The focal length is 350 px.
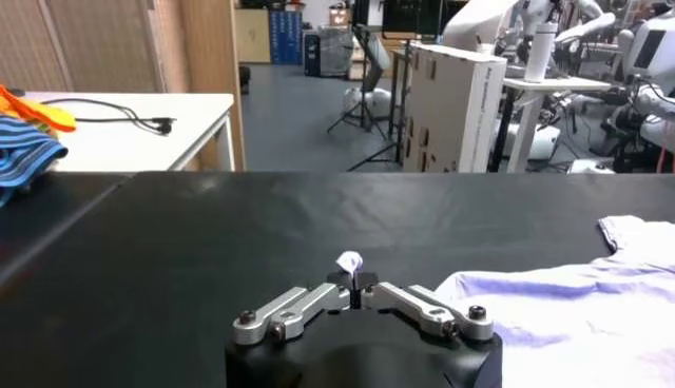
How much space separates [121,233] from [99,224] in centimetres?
4.0

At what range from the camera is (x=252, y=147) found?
9.602ft

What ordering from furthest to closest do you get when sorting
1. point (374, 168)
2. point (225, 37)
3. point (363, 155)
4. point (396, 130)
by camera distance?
point (396, 130), point (363, 155), point (374, 168), point (225, 37)

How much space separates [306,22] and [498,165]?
5.582 meters

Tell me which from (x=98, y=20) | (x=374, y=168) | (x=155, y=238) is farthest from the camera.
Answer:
(x=374, y=168)

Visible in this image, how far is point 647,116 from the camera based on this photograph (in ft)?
5.510

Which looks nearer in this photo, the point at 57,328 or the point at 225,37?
the point at 57,328

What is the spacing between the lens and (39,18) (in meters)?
1.533

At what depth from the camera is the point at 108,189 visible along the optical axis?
462 mm

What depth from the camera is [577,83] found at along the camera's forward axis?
4.093 ft

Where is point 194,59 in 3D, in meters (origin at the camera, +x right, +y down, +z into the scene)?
(-0.814, -0.769, 1.953)

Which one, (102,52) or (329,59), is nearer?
(102,52)

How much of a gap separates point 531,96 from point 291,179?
1158 millimetres

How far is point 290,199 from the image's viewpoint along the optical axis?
0.445m

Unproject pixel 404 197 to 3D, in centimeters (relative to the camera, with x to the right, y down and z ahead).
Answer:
(8.7, 0.3, 45.6)

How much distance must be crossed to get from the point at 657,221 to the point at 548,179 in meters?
0.133

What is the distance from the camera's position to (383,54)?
3.313m

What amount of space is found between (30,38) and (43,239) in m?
1.781

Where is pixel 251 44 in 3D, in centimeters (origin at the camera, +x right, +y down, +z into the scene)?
(-177.2, -307.7, 705.7)

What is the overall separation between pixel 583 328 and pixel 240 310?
0.271 meters

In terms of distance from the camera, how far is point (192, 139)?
2.310 feet

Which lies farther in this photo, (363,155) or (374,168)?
(363,155)

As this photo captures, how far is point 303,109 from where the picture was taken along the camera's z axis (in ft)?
13.266
